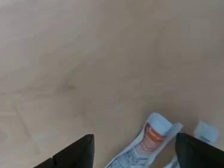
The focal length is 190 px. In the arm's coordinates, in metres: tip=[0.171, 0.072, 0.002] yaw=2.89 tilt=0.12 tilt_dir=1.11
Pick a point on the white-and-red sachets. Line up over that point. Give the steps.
White-and-red sachets: at (134, 157)
Where the gripper would land: (133, 130)
Error right in the picture ≈ 0.001 m
Error up in the picture ≈ -0.020 m
Picture right, in the arm's axes = (cos(yaw), sin(yaw)) = (cos(2.89), sin(2.89)) = (-0.969, 0.249)
Picture up, in the arm's axes = (-sin(yaw), cos(yaw)) = (-0.249, -0.969)
Move = error right * picture right + error up * picture up = 0.001 * (-0.969, 0.249) + (-0.020) * (-0.249, -0.969) = (0.004, 0.020) m
New position = tip + move = (0.171, 0.072) + (0.004, 0.020) = (0.175, 0.092) m
Length of the move = sqrt(0.004^2 + 0.020^2) = 0.02040 m
Lined up already (within 0.02 m)? 0.02040 >= 0.02, so no
